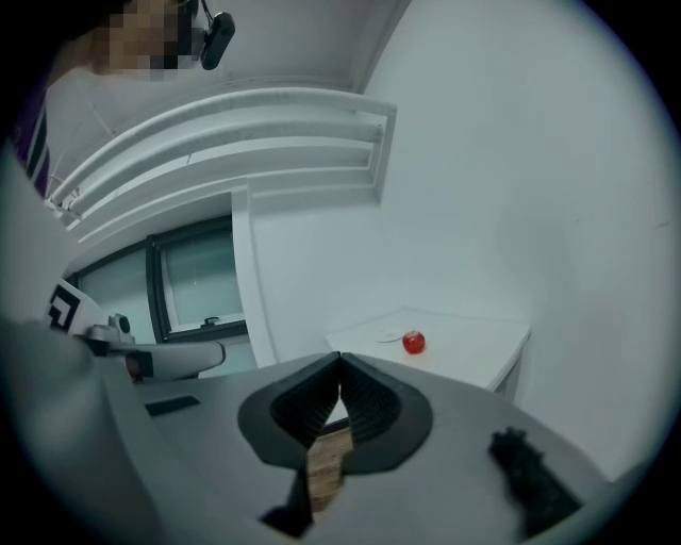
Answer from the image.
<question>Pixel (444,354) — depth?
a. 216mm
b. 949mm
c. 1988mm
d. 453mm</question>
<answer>d. 453mm</answer>
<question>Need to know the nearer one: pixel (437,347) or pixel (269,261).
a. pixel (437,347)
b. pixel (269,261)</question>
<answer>a. pixel (437,347)</answer>
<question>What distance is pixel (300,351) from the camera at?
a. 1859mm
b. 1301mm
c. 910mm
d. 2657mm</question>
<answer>c. 910mm</answer>
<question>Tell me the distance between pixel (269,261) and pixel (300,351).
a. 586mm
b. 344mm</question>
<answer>a. 586mm</answer>
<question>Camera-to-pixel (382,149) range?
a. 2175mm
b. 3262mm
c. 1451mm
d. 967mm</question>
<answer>d. 967mm</answer>
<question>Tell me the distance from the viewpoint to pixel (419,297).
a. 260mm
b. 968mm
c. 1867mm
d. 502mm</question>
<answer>b. 968mm</answer>
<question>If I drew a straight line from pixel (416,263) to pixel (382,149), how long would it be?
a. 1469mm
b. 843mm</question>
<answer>b. 843mm</answer>
